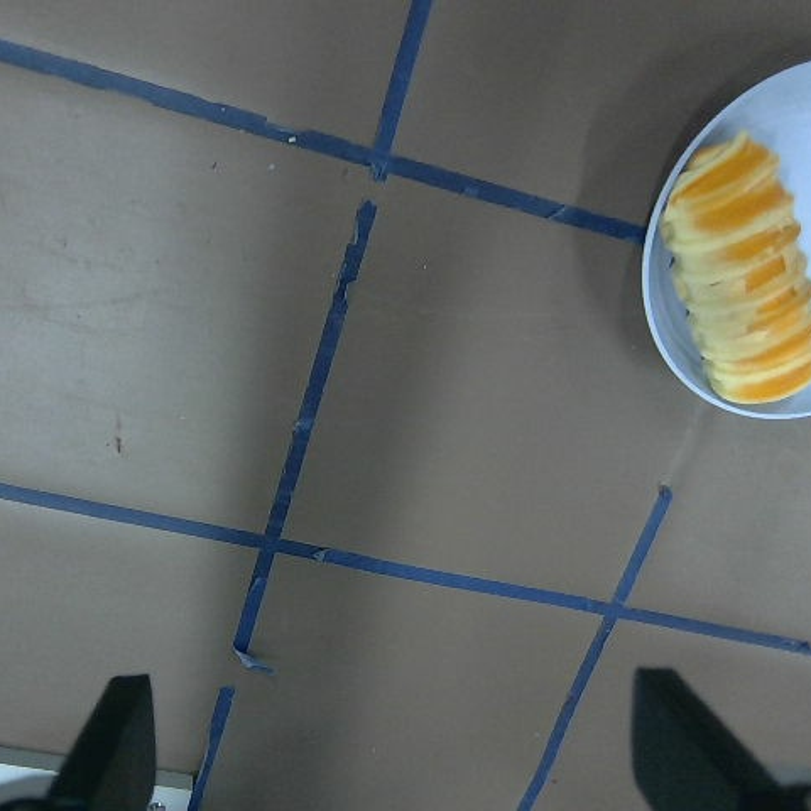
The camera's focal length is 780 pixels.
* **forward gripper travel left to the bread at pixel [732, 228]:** 0.252 m.
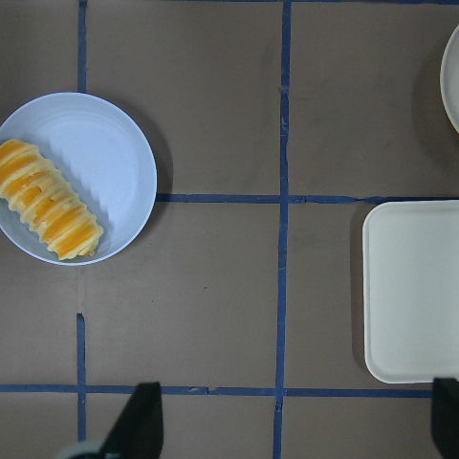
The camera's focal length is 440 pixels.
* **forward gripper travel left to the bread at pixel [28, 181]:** 0.342 m.
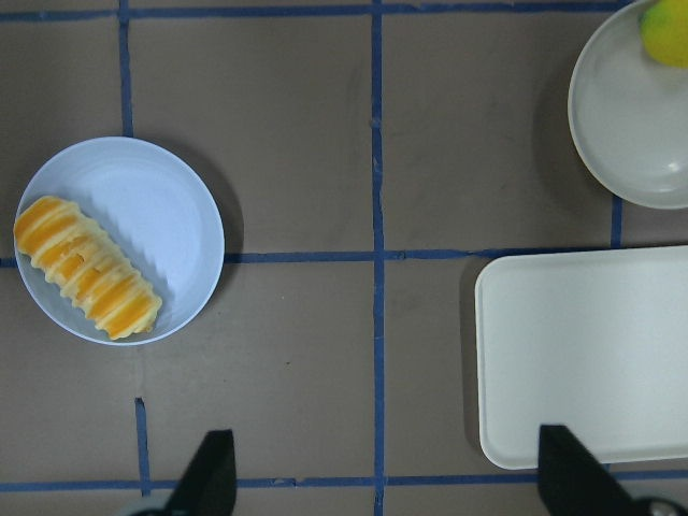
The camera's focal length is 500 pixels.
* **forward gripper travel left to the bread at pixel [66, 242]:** 0.301 m.
